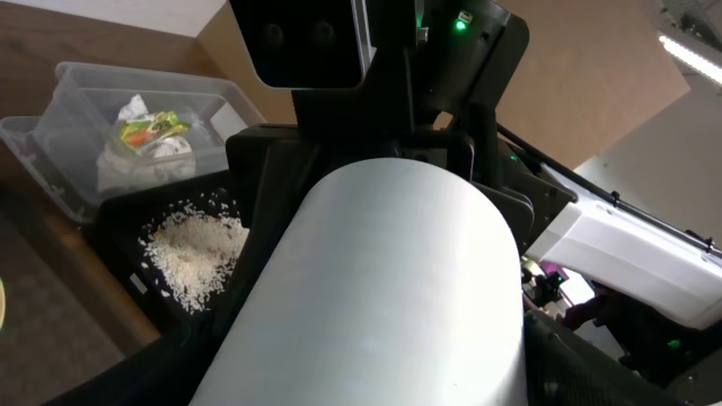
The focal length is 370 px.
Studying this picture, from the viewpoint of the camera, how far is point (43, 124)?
39.6cm

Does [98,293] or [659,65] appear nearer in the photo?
[98,293]

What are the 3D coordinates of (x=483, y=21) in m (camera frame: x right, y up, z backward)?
(0.058, 0.088, -0.177)

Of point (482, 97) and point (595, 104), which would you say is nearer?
point (482, 97)

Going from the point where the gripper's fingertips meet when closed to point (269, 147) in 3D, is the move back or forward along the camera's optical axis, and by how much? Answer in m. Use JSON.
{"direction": "forward", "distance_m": 0.031}

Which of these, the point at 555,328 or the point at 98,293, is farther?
the point at 98,293

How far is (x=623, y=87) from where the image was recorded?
0.75m

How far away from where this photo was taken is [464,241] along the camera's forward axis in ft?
0.29

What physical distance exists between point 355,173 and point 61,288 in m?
0.37

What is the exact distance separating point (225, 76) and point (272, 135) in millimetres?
855

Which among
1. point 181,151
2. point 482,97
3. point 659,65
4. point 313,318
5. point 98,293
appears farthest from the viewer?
point 659,65

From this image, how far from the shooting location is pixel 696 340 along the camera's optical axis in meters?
0.28

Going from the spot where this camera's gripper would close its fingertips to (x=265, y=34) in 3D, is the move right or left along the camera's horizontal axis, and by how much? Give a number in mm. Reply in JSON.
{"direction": "left", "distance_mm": 31}

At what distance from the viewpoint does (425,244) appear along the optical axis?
82 millimetres

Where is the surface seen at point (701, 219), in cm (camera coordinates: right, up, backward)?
(244.4, -11.3, -263.0)

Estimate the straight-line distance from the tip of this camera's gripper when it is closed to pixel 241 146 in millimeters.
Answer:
81

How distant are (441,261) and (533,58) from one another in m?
0.82

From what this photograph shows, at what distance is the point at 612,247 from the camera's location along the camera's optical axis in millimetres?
249

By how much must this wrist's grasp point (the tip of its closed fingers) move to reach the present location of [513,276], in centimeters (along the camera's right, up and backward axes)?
(4.0, 1.5, 0.0)

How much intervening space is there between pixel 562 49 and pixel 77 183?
858mm

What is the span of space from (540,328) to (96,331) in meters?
0.40

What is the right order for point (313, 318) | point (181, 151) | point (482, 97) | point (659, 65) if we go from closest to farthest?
1. point (313, 318)
2. point (482, 97)
3. point (181, 151)
4. point (659, 65)

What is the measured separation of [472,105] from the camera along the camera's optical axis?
0.20 meters

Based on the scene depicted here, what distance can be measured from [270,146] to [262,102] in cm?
80.7

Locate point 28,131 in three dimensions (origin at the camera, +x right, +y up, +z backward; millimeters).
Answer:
(-368, 79, -397)

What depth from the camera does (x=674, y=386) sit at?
28.7 cm

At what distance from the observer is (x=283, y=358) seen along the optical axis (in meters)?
0.06
